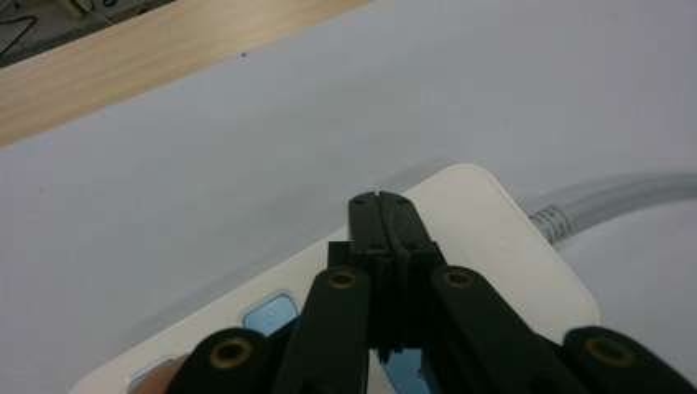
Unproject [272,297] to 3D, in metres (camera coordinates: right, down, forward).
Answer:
(-0.026, 0.034, 0.120)

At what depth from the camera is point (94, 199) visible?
0.178 metres

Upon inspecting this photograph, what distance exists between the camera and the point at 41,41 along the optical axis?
48.88 inches

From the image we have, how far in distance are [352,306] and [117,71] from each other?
264mm

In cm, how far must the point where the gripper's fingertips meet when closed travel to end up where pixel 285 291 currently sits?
4.0

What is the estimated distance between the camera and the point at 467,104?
0.176 metres

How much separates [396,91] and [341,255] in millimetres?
120

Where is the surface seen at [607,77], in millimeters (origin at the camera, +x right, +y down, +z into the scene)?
(127, -59, 173)

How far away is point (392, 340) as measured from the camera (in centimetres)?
8.0

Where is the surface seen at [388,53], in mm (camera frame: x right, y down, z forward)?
(22, -79, 194)

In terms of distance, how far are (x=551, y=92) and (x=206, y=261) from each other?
0.182 metres

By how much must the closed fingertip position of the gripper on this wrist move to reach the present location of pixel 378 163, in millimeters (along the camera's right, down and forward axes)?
(5, -24, 55)

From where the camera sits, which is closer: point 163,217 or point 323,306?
point 323,306

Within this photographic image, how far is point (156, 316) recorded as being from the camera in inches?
5.96

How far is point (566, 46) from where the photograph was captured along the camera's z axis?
183 mm

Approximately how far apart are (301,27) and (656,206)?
0.220 m

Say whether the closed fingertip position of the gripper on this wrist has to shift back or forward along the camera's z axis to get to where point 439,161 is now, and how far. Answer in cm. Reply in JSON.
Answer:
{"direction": "forward", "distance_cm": 5.2}

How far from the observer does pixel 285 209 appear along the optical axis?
0.165 meters

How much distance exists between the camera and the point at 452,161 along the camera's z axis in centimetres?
16.5

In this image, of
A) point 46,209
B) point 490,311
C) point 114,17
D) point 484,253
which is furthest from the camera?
point 114,17

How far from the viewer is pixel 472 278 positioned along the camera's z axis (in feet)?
0.235

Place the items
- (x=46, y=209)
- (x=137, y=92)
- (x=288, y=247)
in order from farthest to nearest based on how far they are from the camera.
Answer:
(x=137, y=92) > (x=46, y=209) > (x=288, y=247)

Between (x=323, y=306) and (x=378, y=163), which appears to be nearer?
(x=323, y=306)

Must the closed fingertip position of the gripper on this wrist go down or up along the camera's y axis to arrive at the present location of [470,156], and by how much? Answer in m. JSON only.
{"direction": "up", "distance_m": 0.026}

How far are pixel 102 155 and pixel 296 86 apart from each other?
4.31 inches

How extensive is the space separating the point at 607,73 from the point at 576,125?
0.036 meters

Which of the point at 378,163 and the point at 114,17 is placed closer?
the point at 378,163
